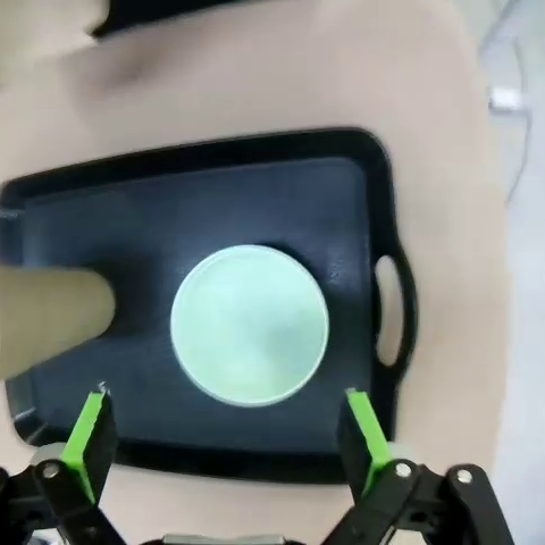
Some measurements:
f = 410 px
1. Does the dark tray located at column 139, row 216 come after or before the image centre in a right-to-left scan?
after
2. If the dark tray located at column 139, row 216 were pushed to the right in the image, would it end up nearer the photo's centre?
yes
